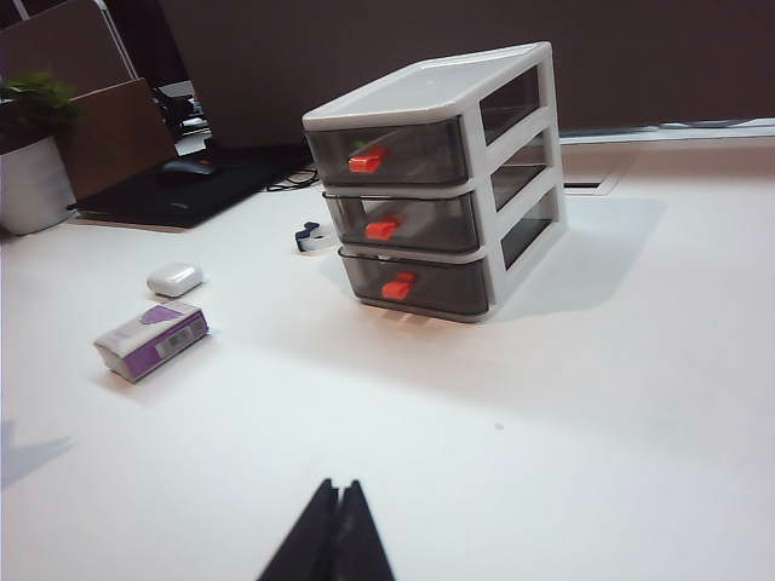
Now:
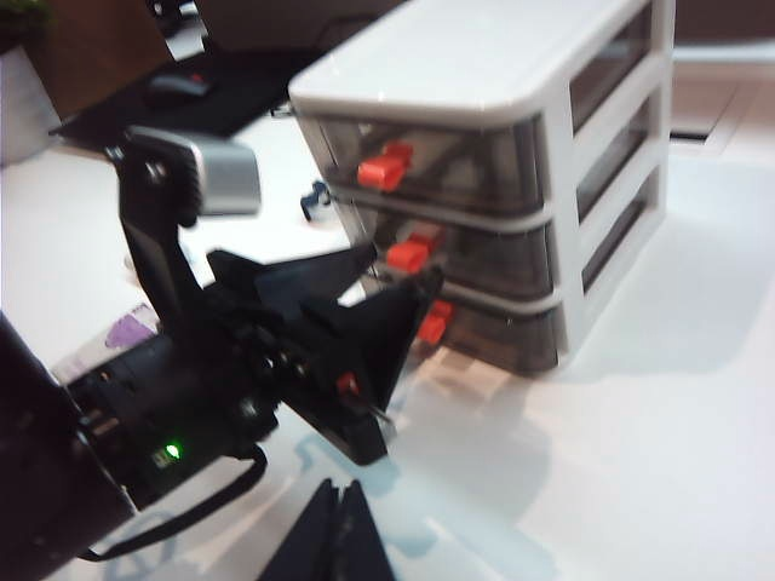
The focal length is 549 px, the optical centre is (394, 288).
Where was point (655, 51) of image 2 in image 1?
[543, 104]
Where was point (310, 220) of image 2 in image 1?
[303, 251]
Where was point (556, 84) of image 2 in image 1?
[470, 100]
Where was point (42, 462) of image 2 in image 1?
moved
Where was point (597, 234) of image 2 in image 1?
[511, 219]
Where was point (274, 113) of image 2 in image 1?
[269, 189]
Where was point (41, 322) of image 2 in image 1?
[70, 329]
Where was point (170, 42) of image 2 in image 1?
[175, 144]
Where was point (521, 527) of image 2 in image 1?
[460, 398]
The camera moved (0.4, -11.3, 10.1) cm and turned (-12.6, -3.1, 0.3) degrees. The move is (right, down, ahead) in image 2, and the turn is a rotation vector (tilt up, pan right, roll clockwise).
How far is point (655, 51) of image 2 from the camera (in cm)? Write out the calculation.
In image 1: (543, 104)
Lens distortion: small
Without the rotation = (543, 104) rotated by (12.6, 3.1, -0.3) degrees = (592, -49)
Disparity in y = -49 - 51 = -100 px
Pixels from centre = -49 - 288 = -337 px
Depth = (focal length * move down - pixels from centre * move ahead) / disparity = (549 * (-11.3) - (-337) * 10.1) / (-100) = (-6203.7 - (-3403.7)) / (-100) = -2800 / (-100) = 28.0 cm
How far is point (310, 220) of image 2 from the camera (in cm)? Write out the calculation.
In image 1: (303, 251)
Lens distortion: small
Without the rotation = (303, 251) rotated by (12.6, 3.1, -0.3) degrees = (330, 127)
Disparity in y = 127 - 220 = -93 px
Pixels from centre = 127 - 288 = -161 px
Depth = (focal length * move down - pixels from centre * move ahead) / disparity = (549 * (-11.3) - (-161) * 10.1) / (-93) = (-6203.7 - (-1626.1)) / (-93) = -4577.6 / (-93) = 49.2 cm
